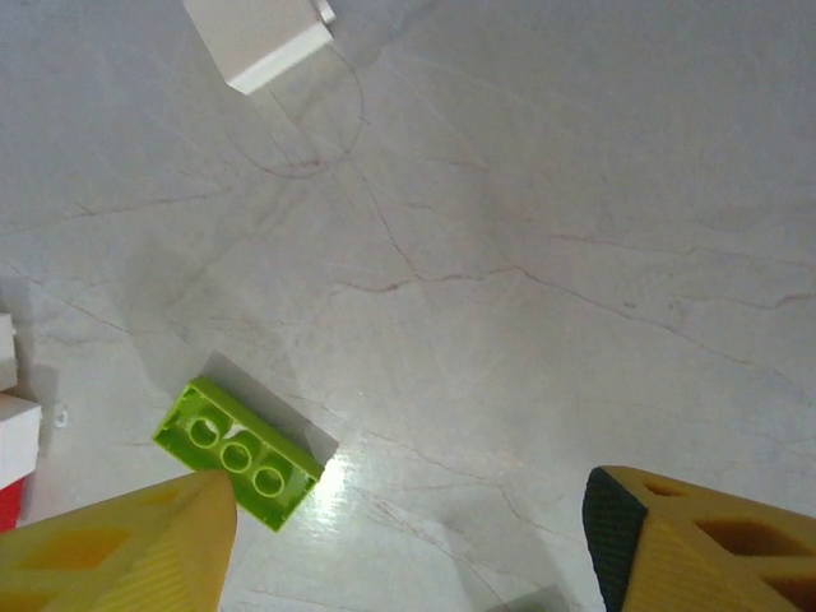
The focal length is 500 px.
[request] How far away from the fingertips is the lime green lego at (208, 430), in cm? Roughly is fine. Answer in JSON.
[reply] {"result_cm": 14}
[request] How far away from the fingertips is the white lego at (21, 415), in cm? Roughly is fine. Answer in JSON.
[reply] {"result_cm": 20}
